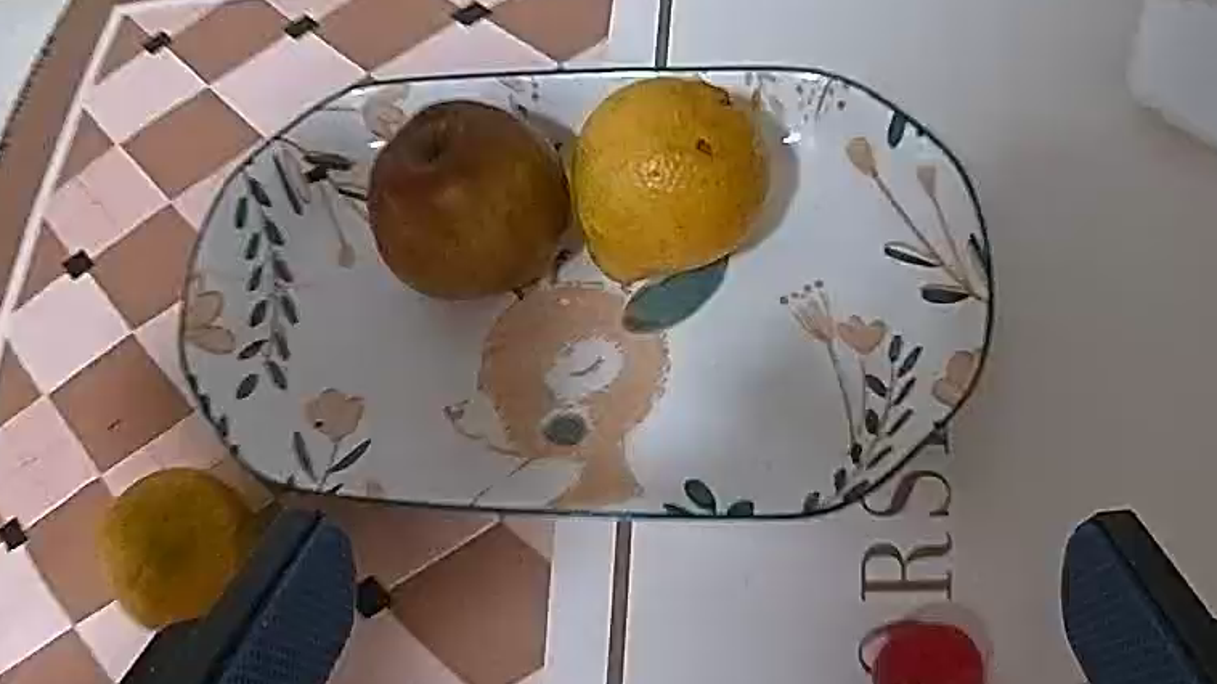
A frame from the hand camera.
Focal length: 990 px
Tell which is farther away: the small red tomato located at <930, 671> or the white deer-print plate. the white deer-print plate
Kindly provide the distance between the small red tomato located at <930, 671> and the white deer-print plate located at <769, 381>. 10.6 cm
How wide does the hand have to open to take the brownish fruit located at <466, 179>? 6.3 cm
would the yellow lemon located at <671, 156> be more than 10 cm across no
